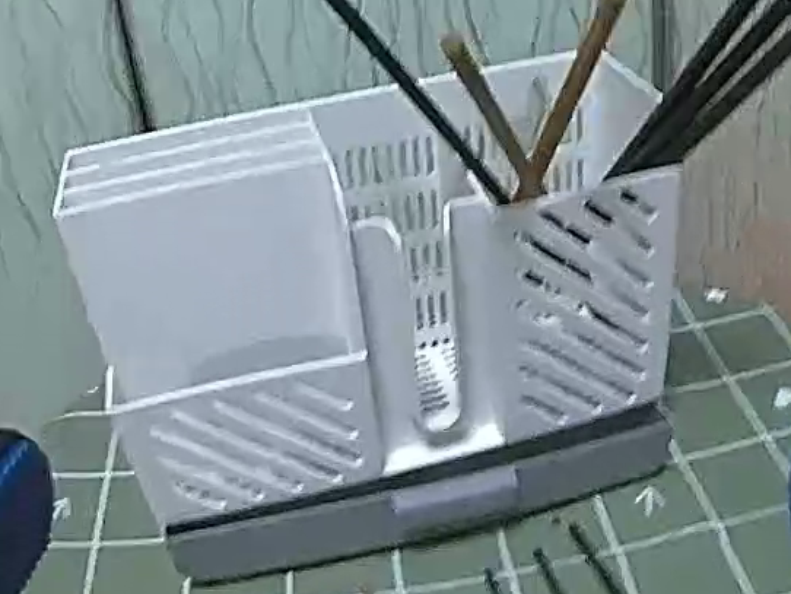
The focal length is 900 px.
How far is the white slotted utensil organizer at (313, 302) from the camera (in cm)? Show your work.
Actual size ≈ 23.6 cm
Edge pixels: (101, 344), (677, 221)
Apparent size = √((677 - 101)² + (344 - 221)²) = 589 px
Distance = focal length × actual size / apparent size = 900 × 23.6 / 589 = 36.1 cm
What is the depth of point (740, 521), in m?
0.375
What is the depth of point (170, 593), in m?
0.369
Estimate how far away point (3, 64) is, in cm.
70.4
